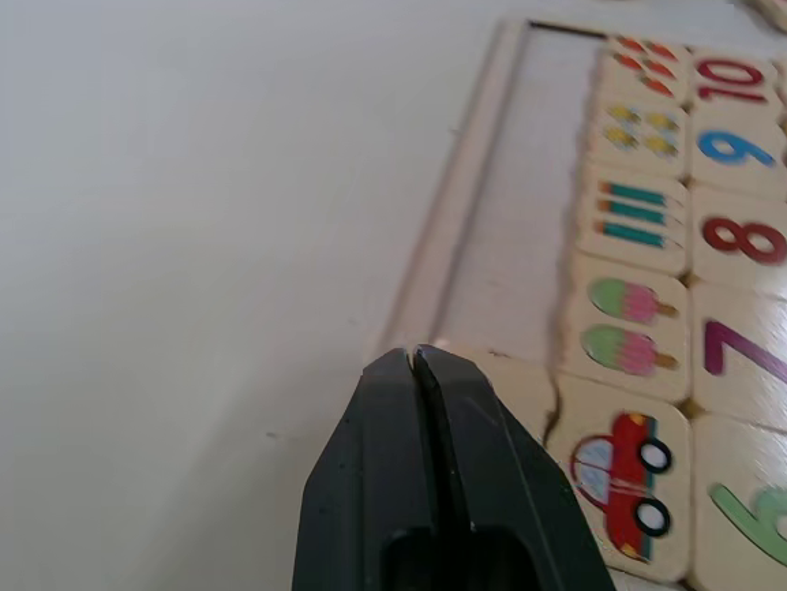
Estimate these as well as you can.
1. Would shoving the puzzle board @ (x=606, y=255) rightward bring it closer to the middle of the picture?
No.
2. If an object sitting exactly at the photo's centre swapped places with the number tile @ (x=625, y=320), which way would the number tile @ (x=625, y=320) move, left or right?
Left.
